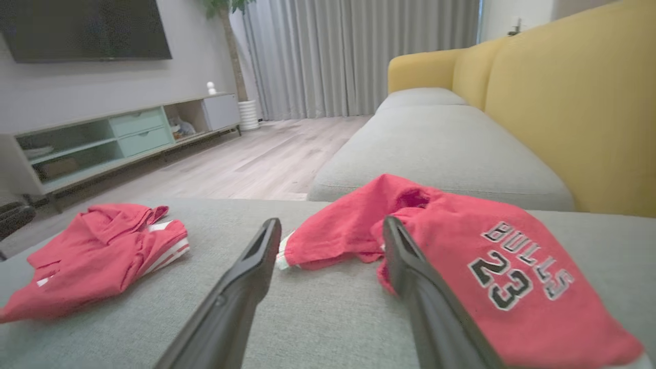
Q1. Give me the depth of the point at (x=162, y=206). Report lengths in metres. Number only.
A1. 0.43

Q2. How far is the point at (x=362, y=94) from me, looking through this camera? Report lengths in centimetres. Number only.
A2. 336

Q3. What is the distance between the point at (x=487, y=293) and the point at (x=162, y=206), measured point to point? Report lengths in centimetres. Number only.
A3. 47

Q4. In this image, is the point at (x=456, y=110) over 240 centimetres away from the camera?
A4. No

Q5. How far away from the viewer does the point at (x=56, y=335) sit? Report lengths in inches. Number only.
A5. 9

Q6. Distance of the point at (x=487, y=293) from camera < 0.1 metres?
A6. No

